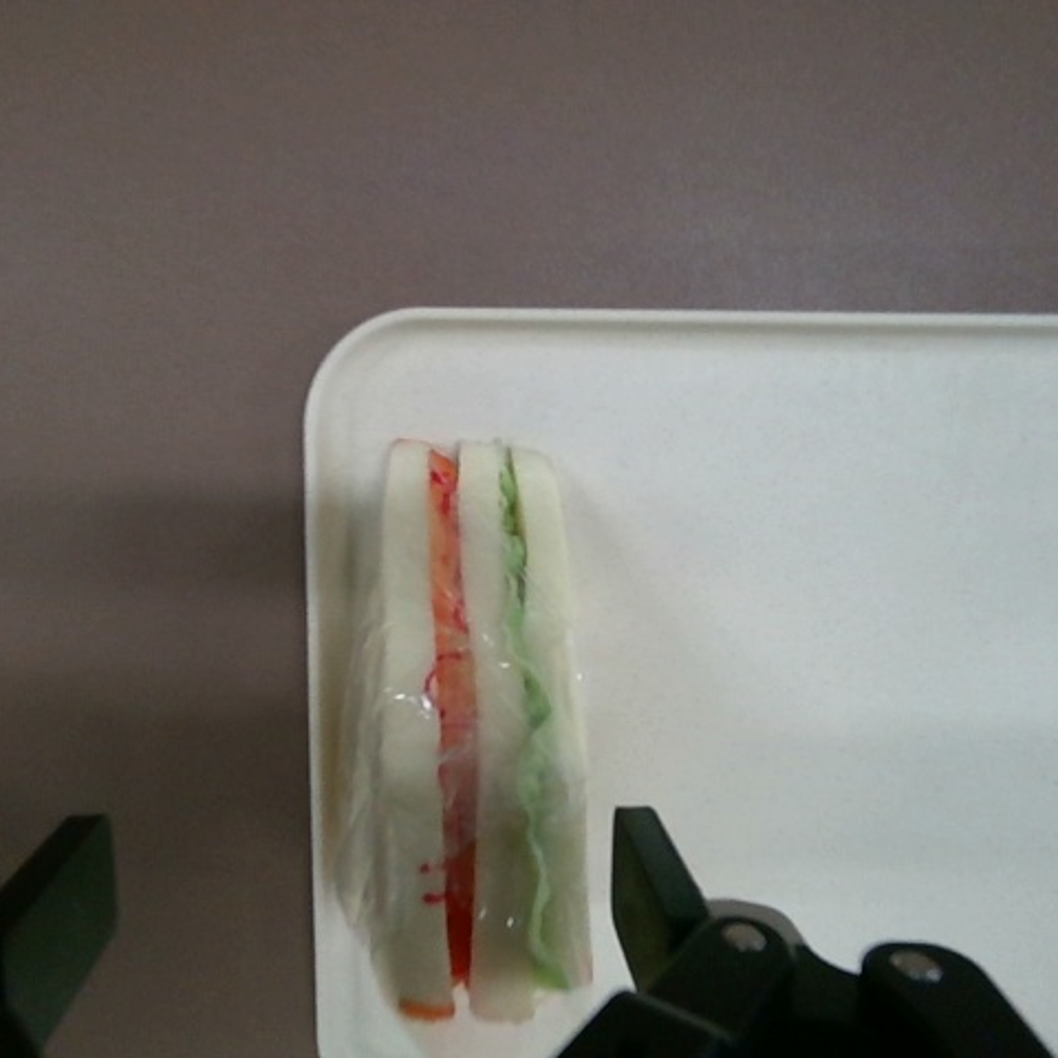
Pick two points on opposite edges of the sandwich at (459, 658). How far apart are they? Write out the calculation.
Real span: about 14.3 cm
Edge pixels: (455, 456), (468, 1004)
Apparent span = sqrt((468 - 455)^2 + (1004 - 456)^2) = 548 px
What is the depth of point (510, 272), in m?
0.25
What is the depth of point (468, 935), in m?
0.19
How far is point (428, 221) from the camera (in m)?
0.25
